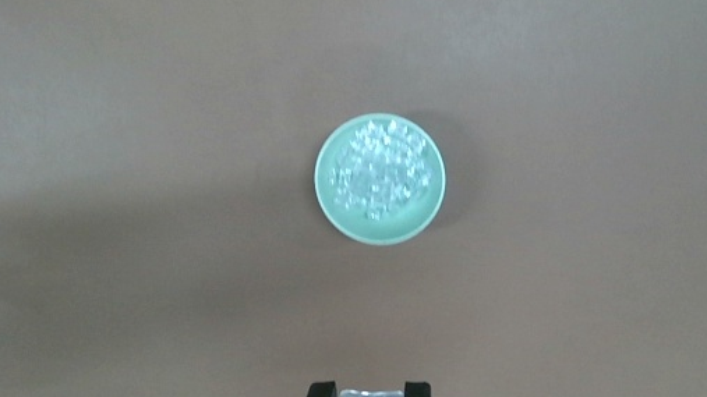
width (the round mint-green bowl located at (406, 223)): 13.5cm
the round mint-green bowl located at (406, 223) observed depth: 57.4cm
